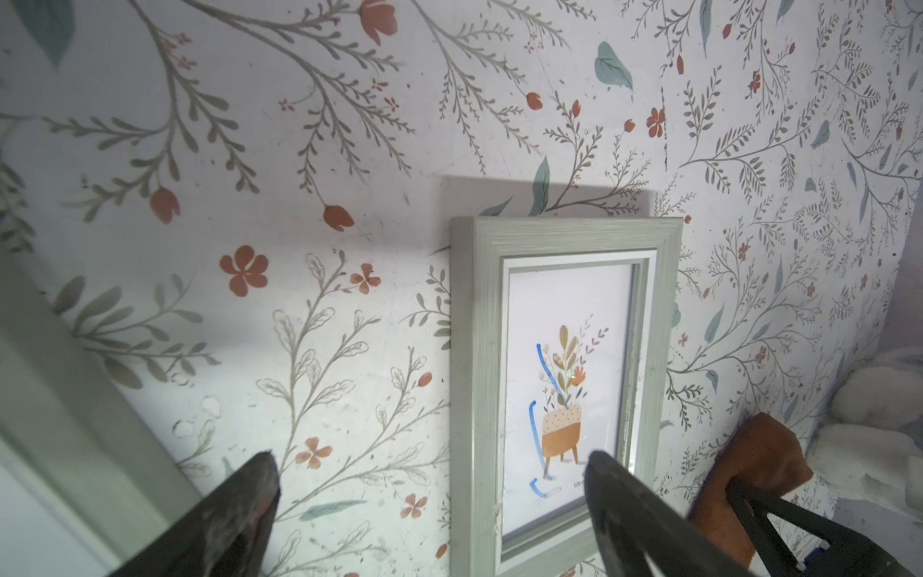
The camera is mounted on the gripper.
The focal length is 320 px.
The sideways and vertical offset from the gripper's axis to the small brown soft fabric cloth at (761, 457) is 27.2 cm right and 15.6 cm down.
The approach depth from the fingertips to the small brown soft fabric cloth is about 11.9 cm.
